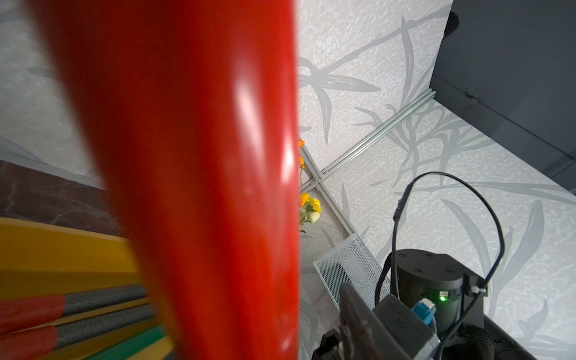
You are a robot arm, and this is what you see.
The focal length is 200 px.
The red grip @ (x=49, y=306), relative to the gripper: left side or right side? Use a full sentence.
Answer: Relative to the gripper, the red grip @ (x=49, y=306) is on the left.
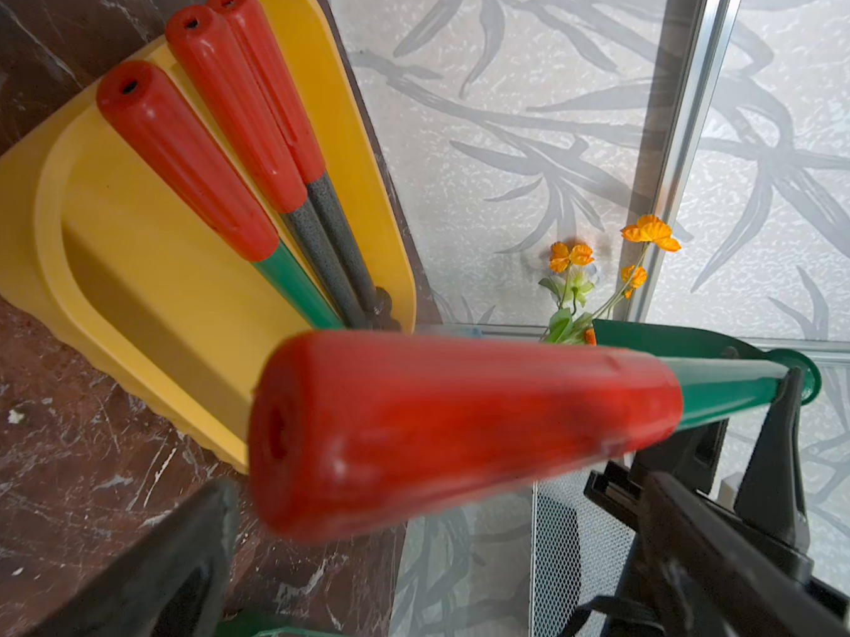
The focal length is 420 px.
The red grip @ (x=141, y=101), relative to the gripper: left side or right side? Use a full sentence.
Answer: Relative to the gripper, the red grip @ (x=141, y=101) is on the left.
